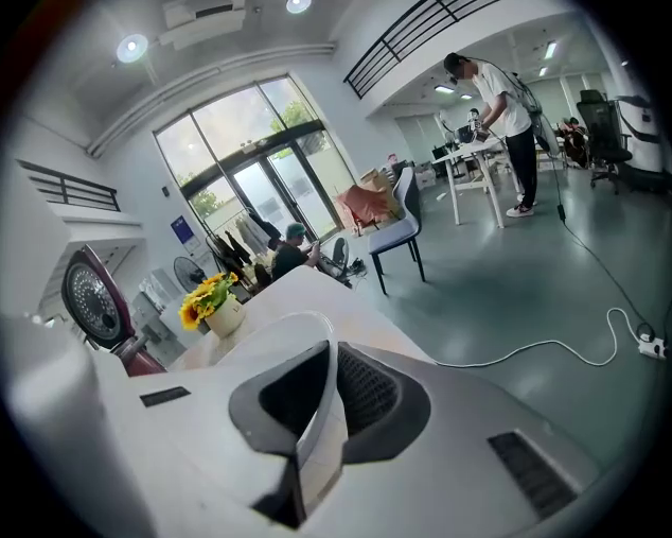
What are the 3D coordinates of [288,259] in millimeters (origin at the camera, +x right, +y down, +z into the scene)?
(-483, -97, 1598)

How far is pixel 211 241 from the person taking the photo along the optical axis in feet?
8.387

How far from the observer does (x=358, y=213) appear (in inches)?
94.50

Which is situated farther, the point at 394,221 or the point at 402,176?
the point at 394,221

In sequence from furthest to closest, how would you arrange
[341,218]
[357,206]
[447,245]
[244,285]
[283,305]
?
1. [341,218]
2. [244,285]
3. [357,206]
4. [447,245]
5. [283,305]

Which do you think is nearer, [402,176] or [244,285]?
[402,176]

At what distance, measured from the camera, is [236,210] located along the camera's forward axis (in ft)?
9.413

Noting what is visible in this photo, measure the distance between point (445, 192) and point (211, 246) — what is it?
4633 millimetres

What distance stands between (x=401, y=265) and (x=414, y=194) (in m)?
0.774

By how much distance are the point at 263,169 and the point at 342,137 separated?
2.070 m

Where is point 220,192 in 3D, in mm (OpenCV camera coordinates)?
(-2343, -1551, 2655)

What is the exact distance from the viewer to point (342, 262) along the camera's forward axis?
202.5 cm

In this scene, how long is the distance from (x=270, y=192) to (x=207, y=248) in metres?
1.744

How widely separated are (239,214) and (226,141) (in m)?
1.748

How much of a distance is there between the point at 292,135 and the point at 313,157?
740mm

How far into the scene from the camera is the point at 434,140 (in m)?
4.611

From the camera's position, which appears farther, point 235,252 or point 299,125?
point 299,125

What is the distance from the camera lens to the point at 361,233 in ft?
9.626

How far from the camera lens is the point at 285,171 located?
3176 mm

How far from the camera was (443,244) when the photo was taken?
1391 millimetres

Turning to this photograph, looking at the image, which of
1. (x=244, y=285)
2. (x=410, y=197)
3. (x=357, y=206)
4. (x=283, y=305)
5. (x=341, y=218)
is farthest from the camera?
(x=341, y=218)

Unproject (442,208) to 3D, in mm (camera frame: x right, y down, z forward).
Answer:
(1614, -912, 2076)

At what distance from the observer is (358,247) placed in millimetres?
2447
